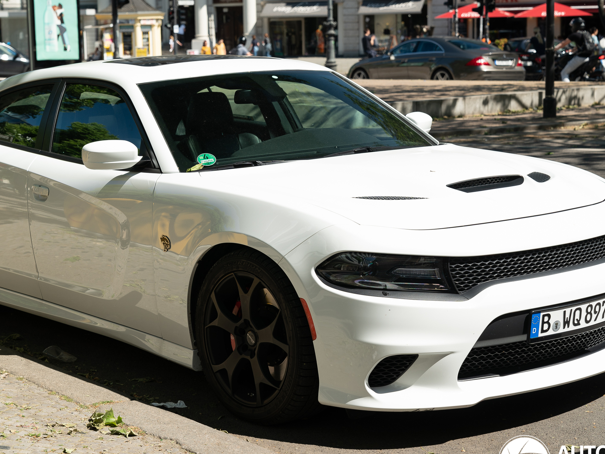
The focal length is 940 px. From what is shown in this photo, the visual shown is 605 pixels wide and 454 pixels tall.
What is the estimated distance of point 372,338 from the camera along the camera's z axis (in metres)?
3.35

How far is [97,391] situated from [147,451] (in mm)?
835

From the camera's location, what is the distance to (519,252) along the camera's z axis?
11.2ft

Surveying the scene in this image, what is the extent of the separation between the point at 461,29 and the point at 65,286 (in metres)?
50.1

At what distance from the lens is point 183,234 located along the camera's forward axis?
3.94 metres

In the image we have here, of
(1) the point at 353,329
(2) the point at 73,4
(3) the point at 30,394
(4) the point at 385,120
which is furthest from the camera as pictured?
(2) the point at 73,4

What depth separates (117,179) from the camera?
4319mm

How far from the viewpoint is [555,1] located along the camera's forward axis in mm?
55985

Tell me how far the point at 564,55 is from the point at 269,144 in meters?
21.9

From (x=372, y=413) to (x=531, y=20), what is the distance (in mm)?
52856

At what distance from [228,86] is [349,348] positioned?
1753mm

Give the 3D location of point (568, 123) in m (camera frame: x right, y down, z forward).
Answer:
(4.46, -1.74, 15.85)

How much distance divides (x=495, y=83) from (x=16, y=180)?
20.2 meters

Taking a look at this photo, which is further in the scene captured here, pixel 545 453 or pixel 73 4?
pixel 73 4

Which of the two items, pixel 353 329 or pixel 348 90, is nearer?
pixel 353 329

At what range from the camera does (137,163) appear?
4254 millimetres

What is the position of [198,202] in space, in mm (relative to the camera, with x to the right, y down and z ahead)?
(-432, -102, 3893)

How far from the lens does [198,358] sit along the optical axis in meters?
4.04

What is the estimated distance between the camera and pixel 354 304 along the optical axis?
3.35 metres

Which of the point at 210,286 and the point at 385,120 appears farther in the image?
the point at 385,120

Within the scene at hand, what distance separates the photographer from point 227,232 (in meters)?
3.71

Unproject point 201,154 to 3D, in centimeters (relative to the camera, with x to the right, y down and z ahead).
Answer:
(-46, -33, 425)

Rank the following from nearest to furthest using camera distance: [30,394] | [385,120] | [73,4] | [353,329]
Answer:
[353,329]
[30,394]
[385,120]
[73,4]
